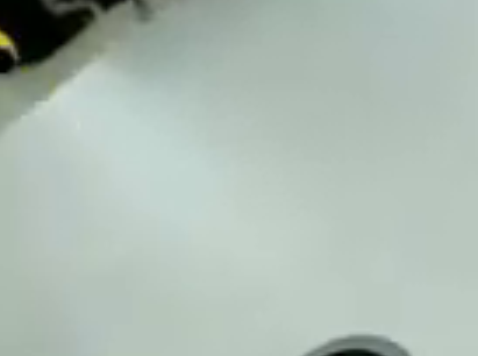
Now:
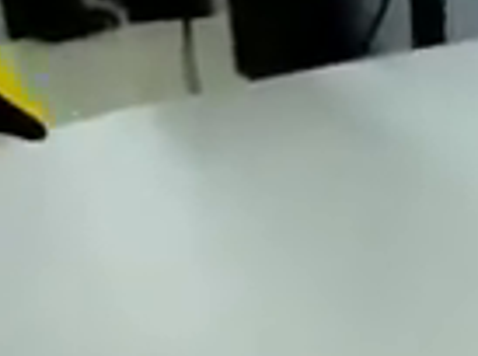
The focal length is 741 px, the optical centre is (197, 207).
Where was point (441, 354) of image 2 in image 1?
[411, 131]
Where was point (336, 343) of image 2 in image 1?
[317, 162]
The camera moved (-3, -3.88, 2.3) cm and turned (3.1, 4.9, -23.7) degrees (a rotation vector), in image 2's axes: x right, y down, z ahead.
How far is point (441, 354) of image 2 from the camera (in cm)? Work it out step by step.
Same point in image 1: (411, 131)
Lens distortion: too large to triangulate
Depth ≈ 26.6 cm
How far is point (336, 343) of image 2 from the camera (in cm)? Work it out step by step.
Same point in image 1: (317, 162)
Lens distortion: small
With the camera's turn undone = (317, 162) rotated by (-3.1, -4.9, 23.7) degrees = (254, 240)
Shift in y = 240 - 343 = -103 px
Pixels from centre = 240 - 207 = 33 px
Depth = (focal length * move down - pixels from centre * move ahead) / shift = (741 * (-3.88) - 33 * 2.3) / (-103) = (-2875.08 - 75.9) / (-103) = -2950.98 / (-103) = 28.7 cm
